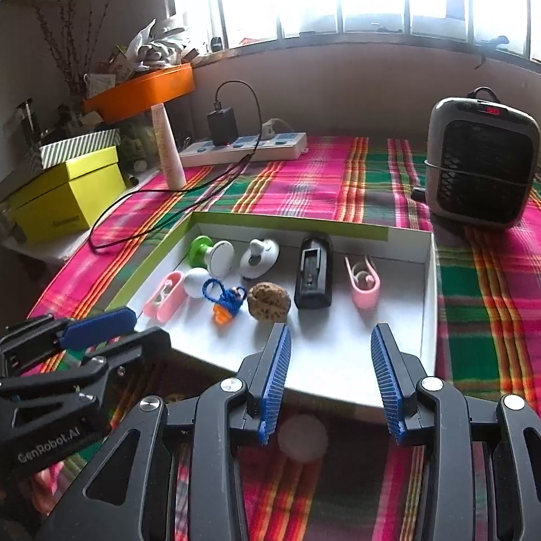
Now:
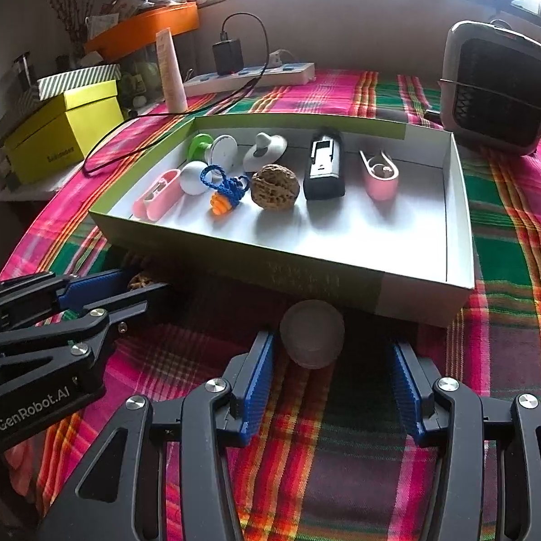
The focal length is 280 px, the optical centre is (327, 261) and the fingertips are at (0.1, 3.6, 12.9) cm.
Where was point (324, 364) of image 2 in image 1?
[313, 459]
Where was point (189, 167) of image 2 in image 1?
[191, 274]
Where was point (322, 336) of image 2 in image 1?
[309, 441]
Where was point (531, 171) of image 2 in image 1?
[514, 246]
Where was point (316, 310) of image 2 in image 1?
[304, 421]
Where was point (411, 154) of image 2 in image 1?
[394, 252]
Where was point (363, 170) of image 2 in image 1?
[348, 277]
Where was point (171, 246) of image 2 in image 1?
[180, 357]
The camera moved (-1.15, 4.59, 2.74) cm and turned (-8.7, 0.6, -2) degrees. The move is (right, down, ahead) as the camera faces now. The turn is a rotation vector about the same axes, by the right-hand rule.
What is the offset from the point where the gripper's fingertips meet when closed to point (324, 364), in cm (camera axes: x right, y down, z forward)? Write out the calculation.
Match in image 1: (313, 459)
Lens distortion: too large to triangulate
Depth ~ 11.0 cm
Right of the camera ~ -0.2 cm
Down from the camera ~ 4.2 cm
Offset = (right, down, depth) - fingertips = (-0.2, 4.2, 11.0) - (0.1, 3.6, 12.9) = (-0.3, 0.6, -1.9) cm
Between the fingers? yes
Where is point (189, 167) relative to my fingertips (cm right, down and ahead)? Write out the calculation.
Match in image 1: (191, 274)
Lens distortion: too large to triangulate
Depth ~ 18.2 cm
Right of the camera ~ -10.3 cm
Down from the camera ~ -7.0 cm
Offset = (right, down, depth) - fingertips = (-10.3, -7.0, 18.2) - (0.1, 3.6, 12.9) = (-10.4, -10.6, 5.3) cm
Between the fingers? no
